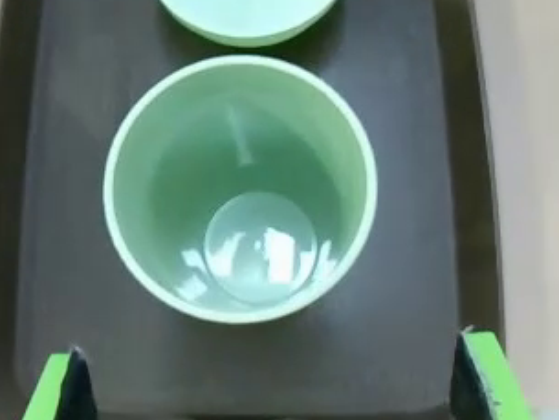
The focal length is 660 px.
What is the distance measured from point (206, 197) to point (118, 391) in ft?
0.396

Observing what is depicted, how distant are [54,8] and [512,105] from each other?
294mm

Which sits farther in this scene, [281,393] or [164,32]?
[164,32]

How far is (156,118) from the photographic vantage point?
22.4 cm

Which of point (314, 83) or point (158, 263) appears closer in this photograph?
point (314, 83)

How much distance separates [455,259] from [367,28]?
0.146m

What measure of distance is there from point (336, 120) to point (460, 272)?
0.174m

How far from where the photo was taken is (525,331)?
1.179 ft

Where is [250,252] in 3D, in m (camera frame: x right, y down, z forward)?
(-0.016, 0.023, 0.363)

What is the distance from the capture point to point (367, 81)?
38.3 cm

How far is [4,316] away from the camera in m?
0.354

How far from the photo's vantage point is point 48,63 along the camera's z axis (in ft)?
1.277

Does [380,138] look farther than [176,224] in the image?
Yes

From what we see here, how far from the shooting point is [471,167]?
35.7cm

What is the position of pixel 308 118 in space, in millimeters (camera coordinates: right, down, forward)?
(11, -33, 241)

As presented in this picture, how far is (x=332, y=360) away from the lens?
0.354 m

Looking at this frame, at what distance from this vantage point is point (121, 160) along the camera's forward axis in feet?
0.699

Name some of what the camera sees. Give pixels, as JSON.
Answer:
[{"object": "cup", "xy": [241, 189]}]
